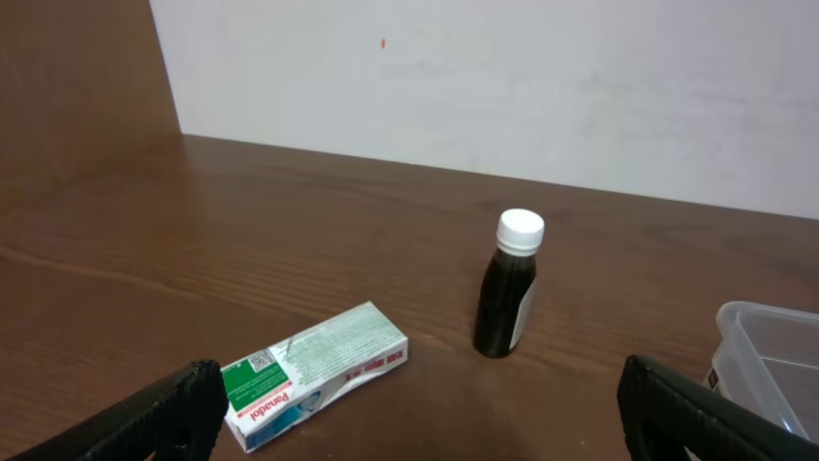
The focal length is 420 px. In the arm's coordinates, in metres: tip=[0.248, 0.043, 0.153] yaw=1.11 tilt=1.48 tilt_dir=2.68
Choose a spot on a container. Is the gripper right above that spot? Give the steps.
Container: at (768, 339)
Where the gripper would land: below the picture
Error right in the picture ≈ 0.192 m
Error up in the picture ≈ 0.092 m
Picture right, in the arm's axes = (cos(yaw), sin(yaw)) = (cos(1.11), sin(1.11)) = (0.445, 0.896)
Picture up, in the arm's axes = (-sin(yaw), cos(yaw)) = (-0.896, 0.445)
Move = error right × picture right + error up × picture up = 0.192 × (0.445, 0.896) + 0.092 × (-0.896, 0.445) = (0.003, 0.213) m
New position = tip + move = (0.248, 0.043) + (0.003, 0.213) = (0.251, 0.256) m
Length of the move = √(0.003² + 0.213²) = 0.213 m
Lined up (within 0.02 m)? 0.213 ≥ 0.02, so no
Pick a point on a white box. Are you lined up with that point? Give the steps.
White box: at (314, 372)
Where the gripper would land: below the picture
Error right in the picture ≈ -0.053 m
Error up in the picture ≈ 0.113 m
Picture right, in the arm's axes = (cos(yaw), sin(yaw)) = (cos(1.11), sin(1.11)) = (0.445, 0.896)
Picture up, in the arm's axes = (-sin(yaw), cos(yaw)) = (-0.896, 0.445)
Move = error right × picture right + error up × picture up = -0.053 × (0.445, 0.896) + 0.113 × (-0.896, 0.445) = (-0.125, 0.003) m
New position = tip + move = (0.248, 0.043) + (-0.125, 0.003) = (0.123, 0.046) m
Length of the move = √((-0.125)² + 0.003²) = 0.125 m
Lined up (within 0.02 m)? 0.125 ≥ 0.02, so no
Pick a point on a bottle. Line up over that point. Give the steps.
Bottle: at (513, 288)
Where the gripper would land: below the picture
Error right in the picture ≈ 0.076 m
Error up in the picture ≈ 0.161 m
Picture right, in the arm's axes = (cos(yaw), sin(yaw)) = (cos(1.11), sin(1.11)) = (0.445, 0.896)
Picture up, in the arm's axes = (-sin(yaw), cos(yaw)) = (-0.896, 0.445)
Move = error right × picture right + error up × picture up = 0.076 × (0.445, 0.896) + 0.161 × (-0.896, 0.445) = (-0.110, 0.140) m
New position = tip + move = (0.248, 0.043) + (-0.110, 0.140) = (0.138, 0.183) m
Length of the move = √((-0.110)² + 0.140²) = 0.178 m
Lined up before the move (within 0.02 m)? 0.178 ≥ 0.02, so no
